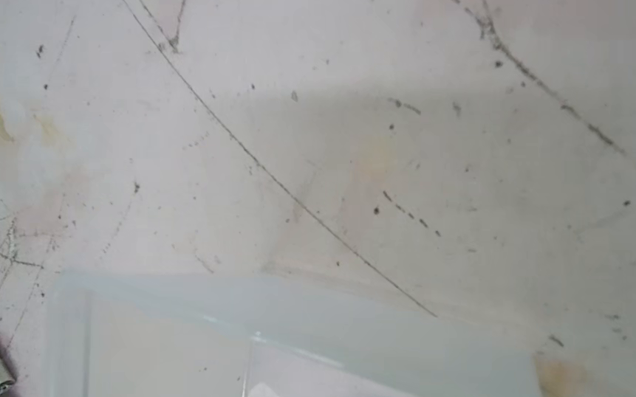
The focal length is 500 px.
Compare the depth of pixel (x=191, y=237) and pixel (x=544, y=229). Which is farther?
pixel (x=191, y=237)

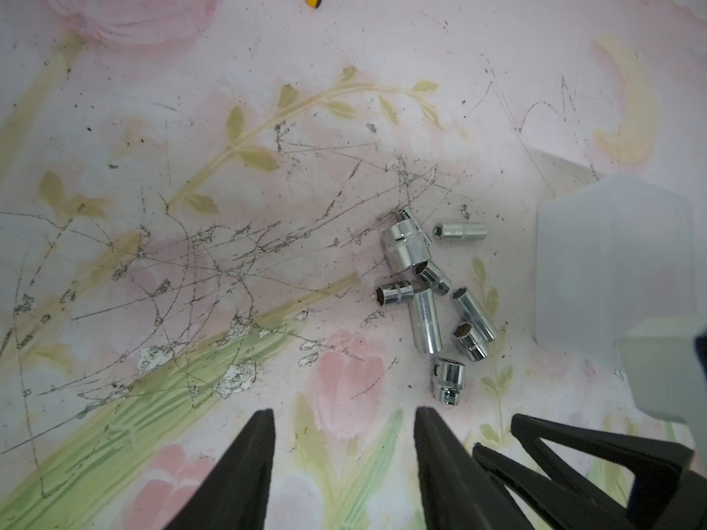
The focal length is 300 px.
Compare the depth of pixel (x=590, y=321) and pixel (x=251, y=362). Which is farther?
pixel (x=590, y=321)

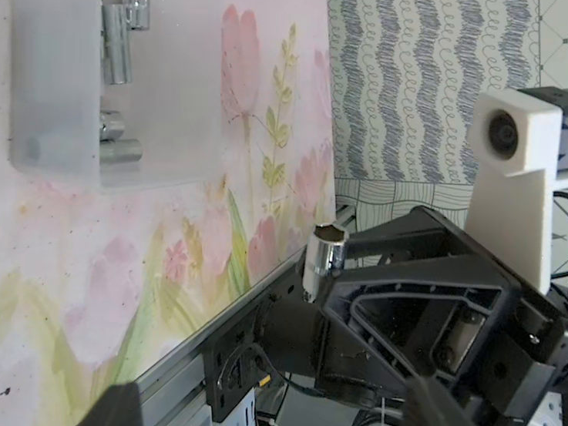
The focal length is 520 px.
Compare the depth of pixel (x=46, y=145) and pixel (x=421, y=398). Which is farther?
pixel (x=46, y=145)

